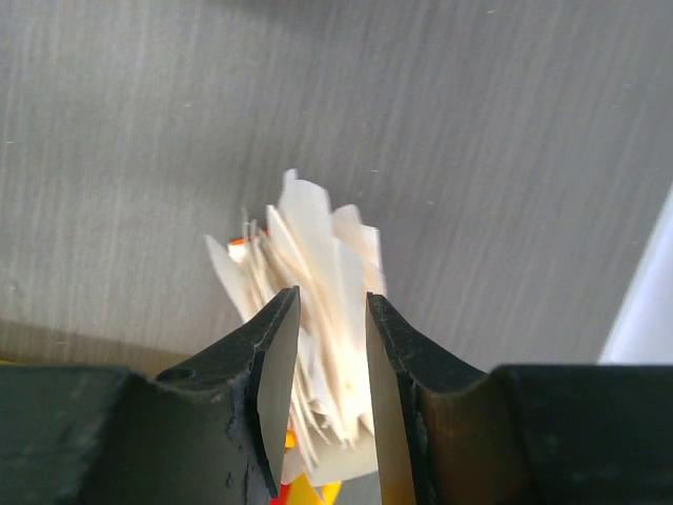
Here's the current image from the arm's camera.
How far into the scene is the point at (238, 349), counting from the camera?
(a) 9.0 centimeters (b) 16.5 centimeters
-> (a) 9.0 centimeters
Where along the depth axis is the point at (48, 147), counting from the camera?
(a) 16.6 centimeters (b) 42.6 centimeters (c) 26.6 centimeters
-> (c) 26.6 centimeters
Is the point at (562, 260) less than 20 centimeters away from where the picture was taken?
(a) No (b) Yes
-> (a) No
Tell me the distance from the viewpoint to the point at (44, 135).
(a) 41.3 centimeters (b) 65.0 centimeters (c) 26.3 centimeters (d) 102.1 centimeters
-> (c) 26.3 centimeters
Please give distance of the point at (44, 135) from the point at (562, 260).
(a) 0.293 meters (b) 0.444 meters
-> (b) 0.444 meters
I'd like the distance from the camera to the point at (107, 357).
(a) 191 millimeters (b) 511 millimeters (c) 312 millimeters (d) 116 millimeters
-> (c) 312 millimeters
